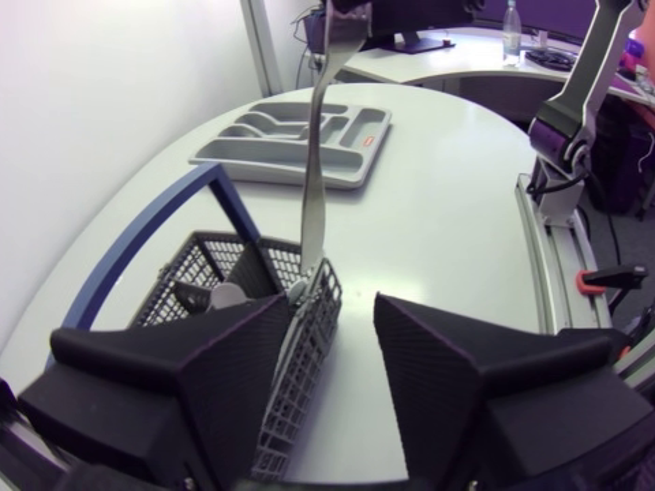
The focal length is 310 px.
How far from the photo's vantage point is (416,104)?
716 mm

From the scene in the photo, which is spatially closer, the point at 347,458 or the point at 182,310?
the point at 347,458

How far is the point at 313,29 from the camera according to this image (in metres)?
1.168

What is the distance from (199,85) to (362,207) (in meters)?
0.817

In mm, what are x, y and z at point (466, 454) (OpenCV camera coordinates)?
(23, 36, 40)

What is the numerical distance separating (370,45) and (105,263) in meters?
1.489

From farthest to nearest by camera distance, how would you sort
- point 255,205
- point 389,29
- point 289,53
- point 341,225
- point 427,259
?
1. point 289,53
2. point 389,29
3. point 255,205
4. point 341,225
5. point 427,259

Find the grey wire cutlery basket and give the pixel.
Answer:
(202, 266)

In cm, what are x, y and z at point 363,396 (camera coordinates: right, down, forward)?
(3.5, 15.0, 28.0)

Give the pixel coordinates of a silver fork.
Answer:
[314,162]

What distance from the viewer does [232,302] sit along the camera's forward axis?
23.8 cm

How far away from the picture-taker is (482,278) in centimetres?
34.6

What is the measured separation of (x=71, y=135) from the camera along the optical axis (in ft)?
1.661

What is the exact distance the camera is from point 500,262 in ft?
1.167

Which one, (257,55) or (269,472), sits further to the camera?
(257,55)

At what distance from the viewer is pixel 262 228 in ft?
1.545

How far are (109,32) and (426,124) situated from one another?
0.848 meters

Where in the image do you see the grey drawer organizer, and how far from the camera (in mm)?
(358,150), 519 mm

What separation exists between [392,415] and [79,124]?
2.724 ft

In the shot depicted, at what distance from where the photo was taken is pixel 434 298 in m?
0.342
